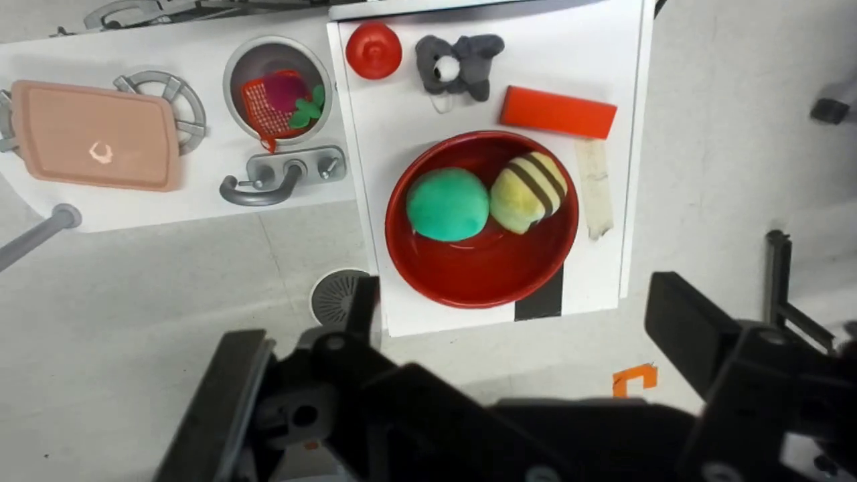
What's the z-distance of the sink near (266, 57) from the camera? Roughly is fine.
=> Approximately 74 cm
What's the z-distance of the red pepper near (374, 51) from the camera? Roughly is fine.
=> Approximately 34 cm
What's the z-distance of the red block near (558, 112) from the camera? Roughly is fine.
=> Approximately 40 cm
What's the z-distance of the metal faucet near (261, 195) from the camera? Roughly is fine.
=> Approximately 67 cm
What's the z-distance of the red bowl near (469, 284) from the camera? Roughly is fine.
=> Approximately 44 cm
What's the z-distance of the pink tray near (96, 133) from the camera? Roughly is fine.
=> Approximately 74 cm
